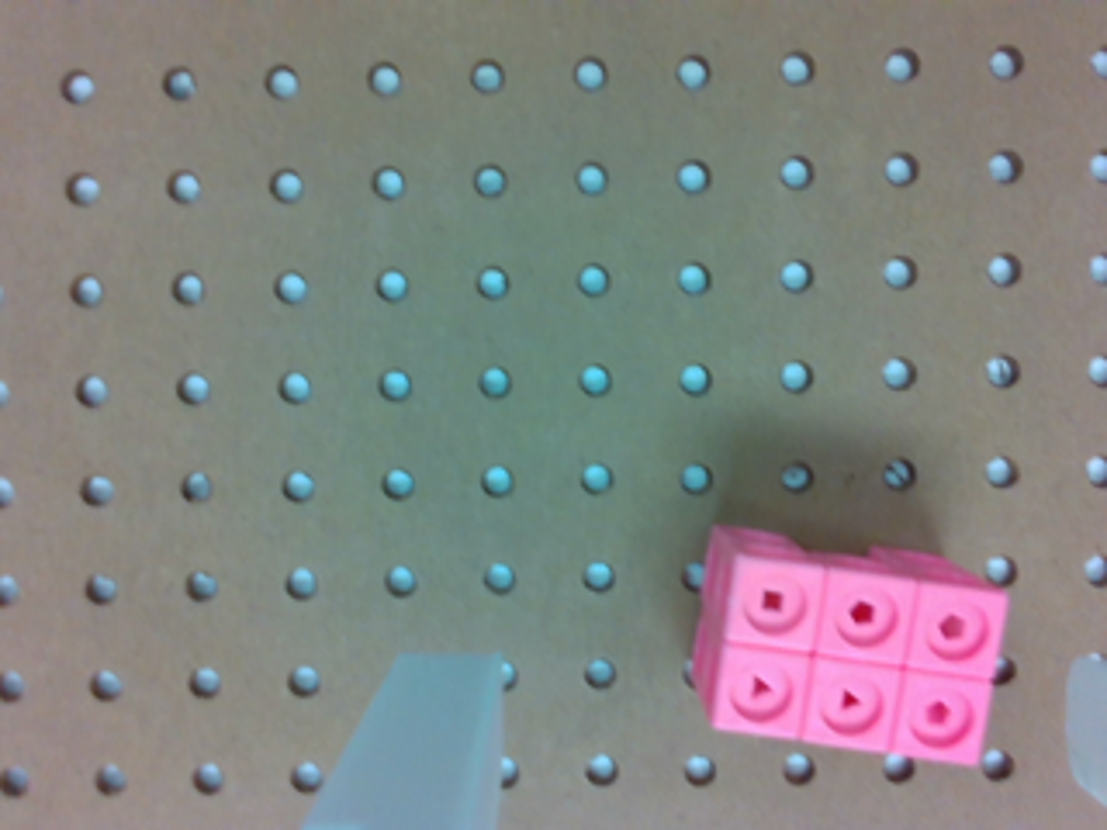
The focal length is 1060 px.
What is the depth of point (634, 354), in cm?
26.6
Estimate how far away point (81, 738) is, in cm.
27.6
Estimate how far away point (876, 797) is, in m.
0.274
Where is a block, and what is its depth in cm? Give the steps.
Pixel: (856, 696)
Edges: (810, 698), (899, 713)
Apparent size = √((899 - 810)² + (713 - 698)²) = 90 px
Physical size ≈ 2.0 cm
Distance = focal length · physical size / apparent size = 1060 · 2.0 / 90 = 23.6 cm
